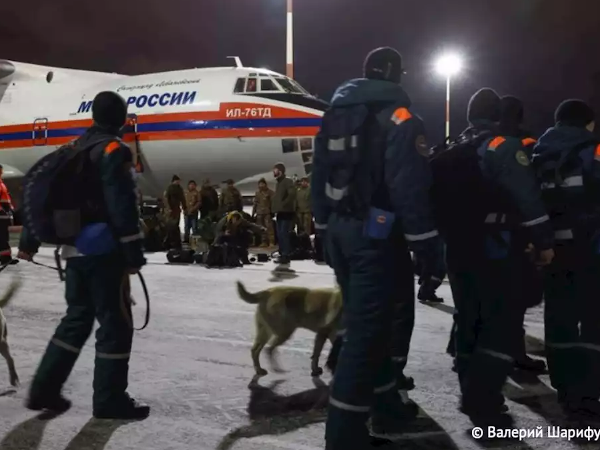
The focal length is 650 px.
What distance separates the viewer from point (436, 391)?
12.6ft

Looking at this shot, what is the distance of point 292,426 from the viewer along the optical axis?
3254 mm

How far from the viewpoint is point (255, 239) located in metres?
11.7

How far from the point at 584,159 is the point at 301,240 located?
25.1ft

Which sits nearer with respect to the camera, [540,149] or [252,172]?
[540,149]

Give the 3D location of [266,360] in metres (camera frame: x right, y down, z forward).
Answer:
(-0.23, 0.93, 4.41)

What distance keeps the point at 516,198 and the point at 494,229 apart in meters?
0.19

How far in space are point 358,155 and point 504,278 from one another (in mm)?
1045

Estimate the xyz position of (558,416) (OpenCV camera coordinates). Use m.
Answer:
(1.36, 1.00, 3.48)

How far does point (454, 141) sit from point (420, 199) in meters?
1.13

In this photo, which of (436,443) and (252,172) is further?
(252,172)

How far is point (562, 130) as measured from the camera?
12.0 ft

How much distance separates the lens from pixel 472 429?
10.6 ft

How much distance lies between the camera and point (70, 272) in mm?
3274

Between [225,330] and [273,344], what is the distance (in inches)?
51.5

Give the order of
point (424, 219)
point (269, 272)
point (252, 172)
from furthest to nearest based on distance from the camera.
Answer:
point (252, 172) > point (269, 272) > point (424, 219)

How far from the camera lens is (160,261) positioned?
402 inches

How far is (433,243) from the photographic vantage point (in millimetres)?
2765

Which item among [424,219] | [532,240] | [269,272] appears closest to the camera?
[424,219]

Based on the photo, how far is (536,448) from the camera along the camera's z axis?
9.92 ft

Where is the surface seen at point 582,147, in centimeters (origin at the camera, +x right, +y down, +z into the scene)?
(152, -42, 355)

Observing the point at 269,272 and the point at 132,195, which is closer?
the point at 132,195

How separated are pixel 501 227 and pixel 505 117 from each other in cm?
76
